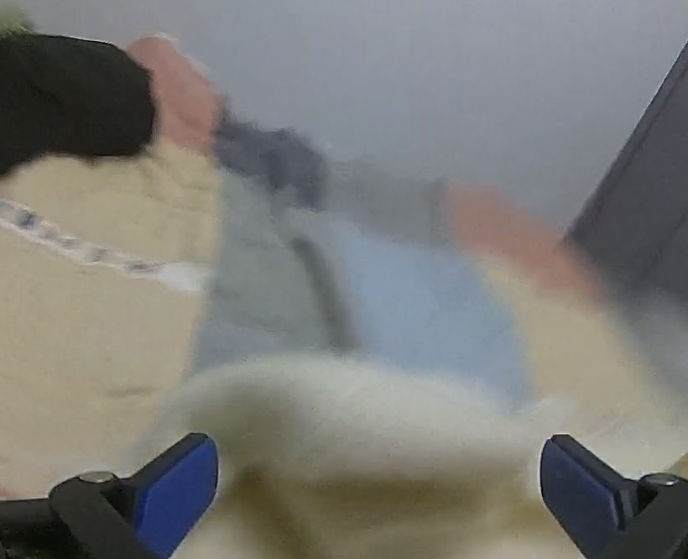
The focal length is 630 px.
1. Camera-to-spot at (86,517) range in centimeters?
approximately 8 centimetres
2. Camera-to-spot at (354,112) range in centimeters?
approximately 179 centimetres
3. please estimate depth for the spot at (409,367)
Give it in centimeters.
approximately 50 centimetres
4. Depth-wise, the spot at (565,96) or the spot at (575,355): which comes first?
the spot at (575,355)
